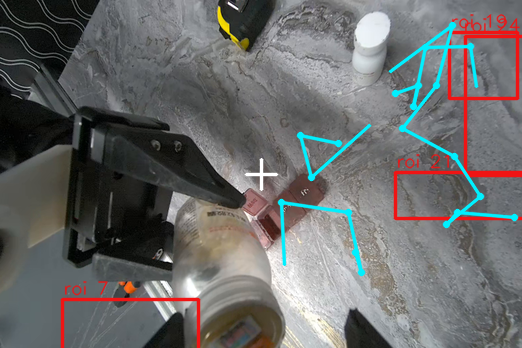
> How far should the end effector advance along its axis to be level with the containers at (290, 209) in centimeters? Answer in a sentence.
The along-axis distance from the fingertips to the containers at (290, 209) works out to 18.2 centimeters.
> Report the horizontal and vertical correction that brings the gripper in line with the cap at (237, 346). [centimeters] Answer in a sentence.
For a straight-on approach to the cap at (237, 346), shift the end effector 1.0 centimeters left and 0.1 centimeters down.
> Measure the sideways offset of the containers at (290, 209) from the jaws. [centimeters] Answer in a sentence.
The TCP must translate sideways to align with the containers at (290, 209), by 3.2 centimeters right.
